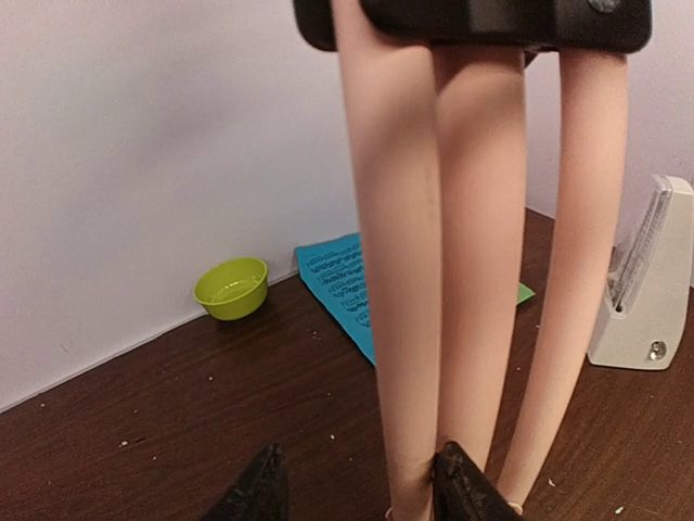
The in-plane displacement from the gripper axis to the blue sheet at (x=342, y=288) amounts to 0.03 metres left and 0.15 metres down.
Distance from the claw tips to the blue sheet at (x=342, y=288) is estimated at 0.43 metres.
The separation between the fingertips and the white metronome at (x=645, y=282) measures 0.33 metres.
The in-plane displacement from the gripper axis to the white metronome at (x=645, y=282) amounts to 0.27 metres right and 0.03 metres down.
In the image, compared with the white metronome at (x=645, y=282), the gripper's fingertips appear lower.
